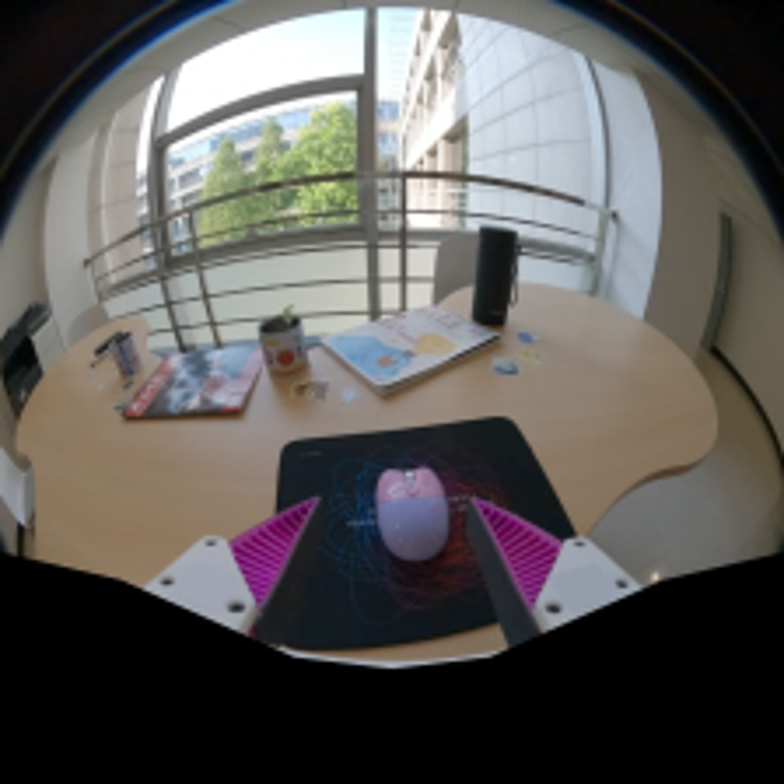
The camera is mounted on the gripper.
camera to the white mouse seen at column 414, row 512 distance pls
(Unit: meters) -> 0.247 m
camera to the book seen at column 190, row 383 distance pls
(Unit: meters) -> 0.463 m
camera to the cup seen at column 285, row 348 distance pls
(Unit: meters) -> 0.442 m
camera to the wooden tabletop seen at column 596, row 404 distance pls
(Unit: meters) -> 0.418 m
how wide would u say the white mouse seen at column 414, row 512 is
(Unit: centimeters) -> 5.8 cm
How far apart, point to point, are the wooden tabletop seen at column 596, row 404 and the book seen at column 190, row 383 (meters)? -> 0.696 m
